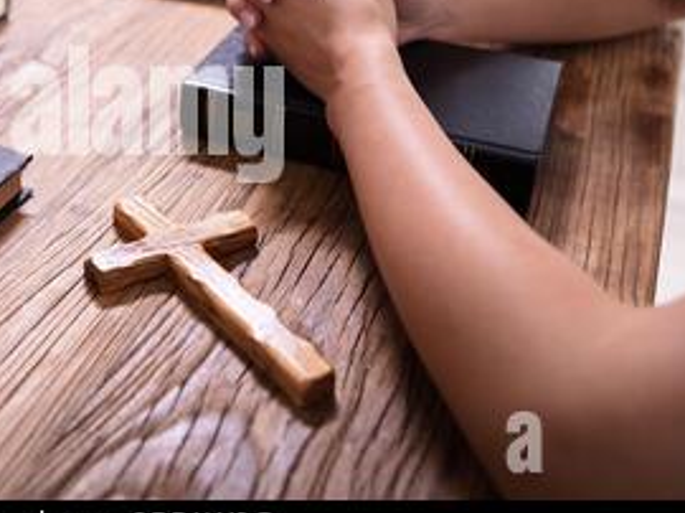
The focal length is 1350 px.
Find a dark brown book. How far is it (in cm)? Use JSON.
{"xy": [442, 82], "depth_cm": 78.9}
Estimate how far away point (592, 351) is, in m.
0.59
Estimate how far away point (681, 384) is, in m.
0.56
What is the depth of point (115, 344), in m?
0.65
